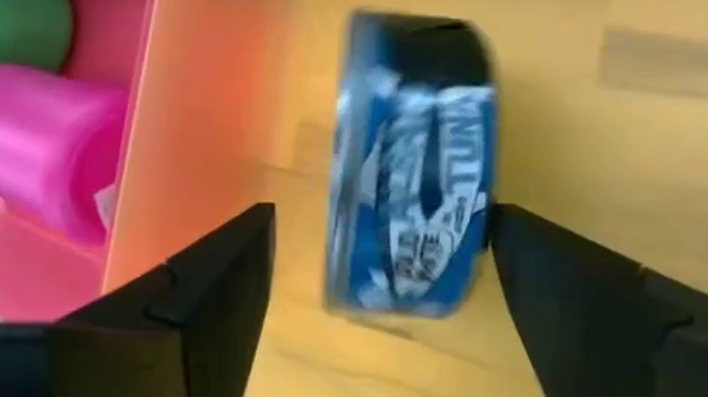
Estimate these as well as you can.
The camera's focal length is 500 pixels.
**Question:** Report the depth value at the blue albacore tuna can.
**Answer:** 11.2 cm or so.

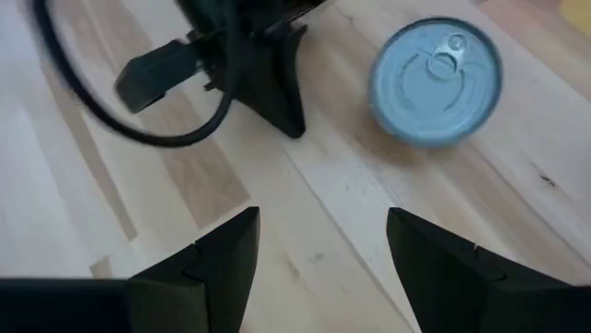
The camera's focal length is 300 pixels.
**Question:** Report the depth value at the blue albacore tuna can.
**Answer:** 20.6 cm or so.

